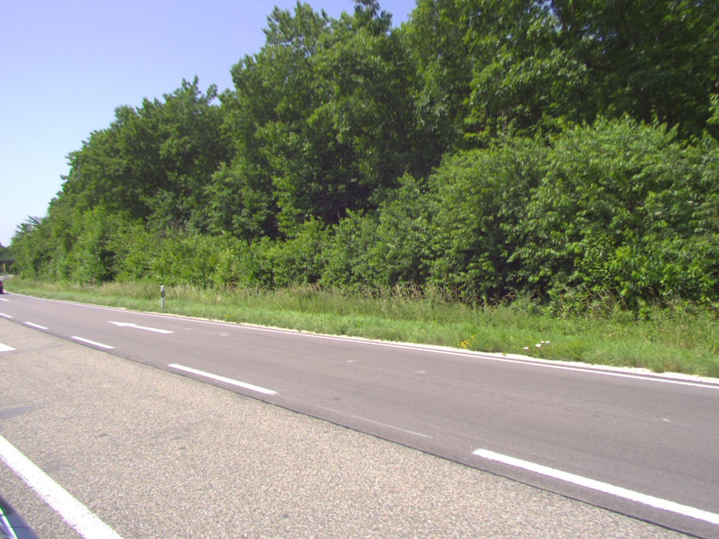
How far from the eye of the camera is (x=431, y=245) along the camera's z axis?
15.4m

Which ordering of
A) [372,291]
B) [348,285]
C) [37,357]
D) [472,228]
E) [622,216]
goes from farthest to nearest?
[348,285]
[372,291]
[472,228]
[622,216]
[37,357]

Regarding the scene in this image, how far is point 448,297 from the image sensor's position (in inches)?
570

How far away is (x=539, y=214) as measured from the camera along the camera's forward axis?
12029mm

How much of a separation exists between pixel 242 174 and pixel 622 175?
112 ft

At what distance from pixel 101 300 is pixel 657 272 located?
1193 inches

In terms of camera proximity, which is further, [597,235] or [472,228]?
[472,228]

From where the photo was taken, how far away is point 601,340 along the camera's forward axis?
936cm

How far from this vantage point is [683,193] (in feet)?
32.8

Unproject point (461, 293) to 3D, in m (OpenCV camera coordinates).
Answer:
(3.31, 0.74, 15.33)

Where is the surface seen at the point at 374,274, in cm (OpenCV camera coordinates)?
(56, 18, 1713)

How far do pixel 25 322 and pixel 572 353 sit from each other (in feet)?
60.7

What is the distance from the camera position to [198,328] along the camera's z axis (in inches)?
559

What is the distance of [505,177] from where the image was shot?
46.4 feet

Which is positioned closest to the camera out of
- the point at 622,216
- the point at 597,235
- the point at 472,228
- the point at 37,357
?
the point at 37,357

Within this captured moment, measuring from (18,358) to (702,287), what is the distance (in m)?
13.9

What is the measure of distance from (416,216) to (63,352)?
11181 mm

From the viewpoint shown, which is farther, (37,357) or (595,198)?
(595,198)

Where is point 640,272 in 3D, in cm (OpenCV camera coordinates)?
(636, 7, 1059)

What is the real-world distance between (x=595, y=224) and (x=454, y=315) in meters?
4.29

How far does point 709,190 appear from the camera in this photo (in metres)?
11.0

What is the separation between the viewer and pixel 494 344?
885 cm

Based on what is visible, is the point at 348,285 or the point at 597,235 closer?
the point at 597,235
